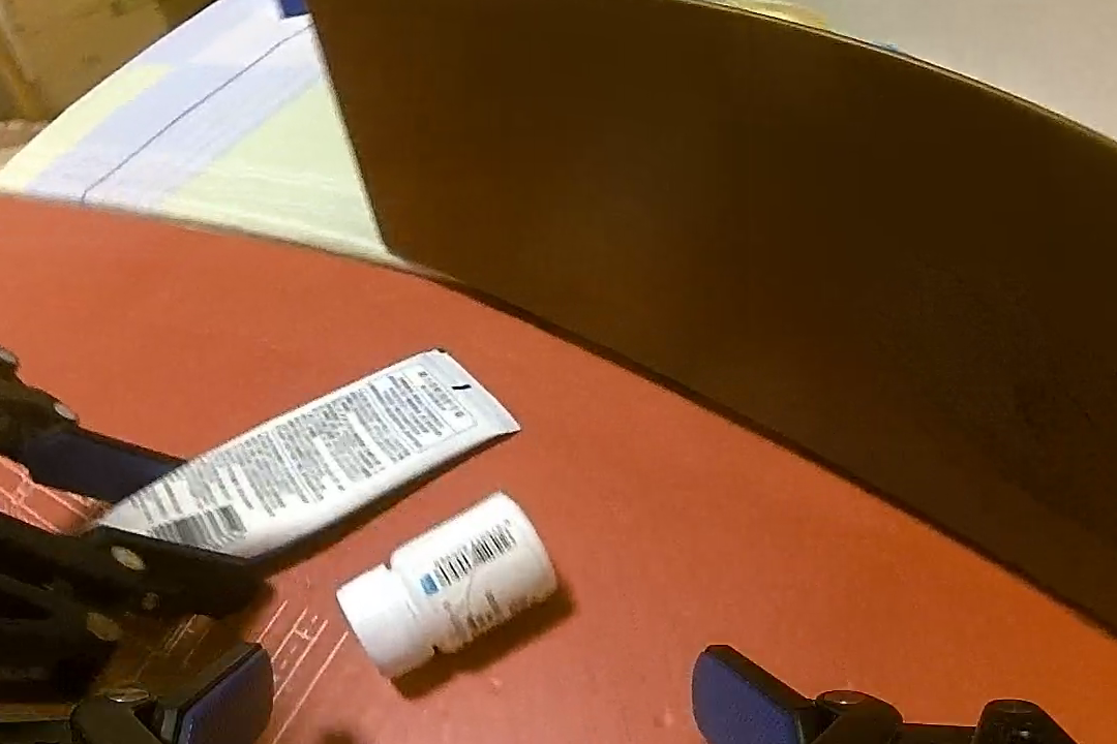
longest side of the small white pill bottle at x=454, y=584: 1.8 inches
the tube at x=340, y=450 depth value: 8.6 inches
gripper opening for the small white pill bottle at x=454, y=584: 1.0 inches
3D dist the small white pill bottle at x=454, y=584 to the tube at x=340, y=450: 2.7 inches
